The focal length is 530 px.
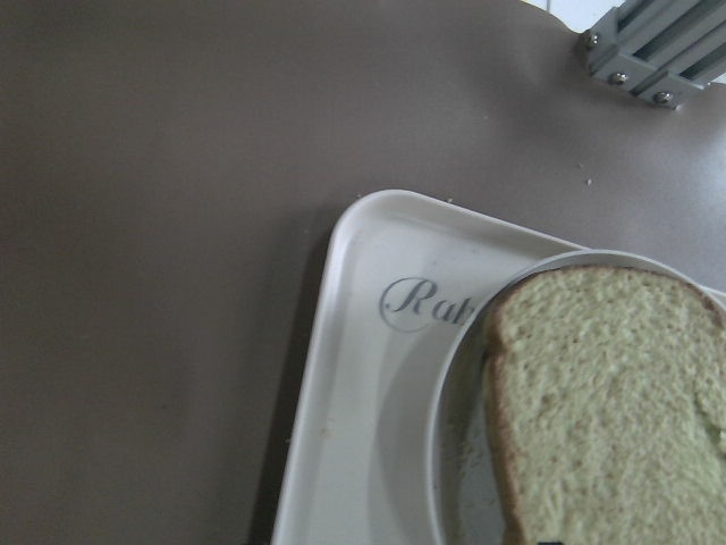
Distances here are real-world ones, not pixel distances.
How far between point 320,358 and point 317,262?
43 mm

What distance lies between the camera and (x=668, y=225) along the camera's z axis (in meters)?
0.308

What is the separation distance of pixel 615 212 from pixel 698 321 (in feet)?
0.301

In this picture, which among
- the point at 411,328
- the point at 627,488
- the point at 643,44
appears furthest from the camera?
the point at 643,44

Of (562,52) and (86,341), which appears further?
(562,52)

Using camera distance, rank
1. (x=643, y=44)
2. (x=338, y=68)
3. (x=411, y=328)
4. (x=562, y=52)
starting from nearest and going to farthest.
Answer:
(x=411, y=328)
(x=338, y=68)
(x=643, y=44)
(x=562, y=52)

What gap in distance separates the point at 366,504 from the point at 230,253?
0.121 metres

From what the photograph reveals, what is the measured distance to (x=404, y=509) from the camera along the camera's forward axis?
0.224 meters

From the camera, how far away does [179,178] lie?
23.0cm

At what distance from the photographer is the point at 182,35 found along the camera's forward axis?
0.246 metres

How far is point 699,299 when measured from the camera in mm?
230

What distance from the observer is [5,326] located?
0.647 ft

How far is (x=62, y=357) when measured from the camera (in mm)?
201

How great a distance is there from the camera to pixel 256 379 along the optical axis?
0.722 feet

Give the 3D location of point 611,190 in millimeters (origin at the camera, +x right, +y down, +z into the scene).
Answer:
(142, -49, 302)

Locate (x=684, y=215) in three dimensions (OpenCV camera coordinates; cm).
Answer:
(19.2, -3.6, 31.4)

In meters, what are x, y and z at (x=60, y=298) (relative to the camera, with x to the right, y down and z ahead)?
(-0.118, 0.009, 0.205)

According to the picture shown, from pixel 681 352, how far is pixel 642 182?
0.131 metres

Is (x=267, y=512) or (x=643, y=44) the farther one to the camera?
(x=643, y=44)

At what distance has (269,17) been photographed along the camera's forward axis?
0.262m

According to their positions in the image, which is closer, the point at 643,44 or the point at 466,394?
the point at 466,394

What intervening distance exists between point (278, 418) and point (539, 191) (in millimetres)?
181

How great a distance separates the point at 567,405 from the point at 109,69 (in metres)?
0.237
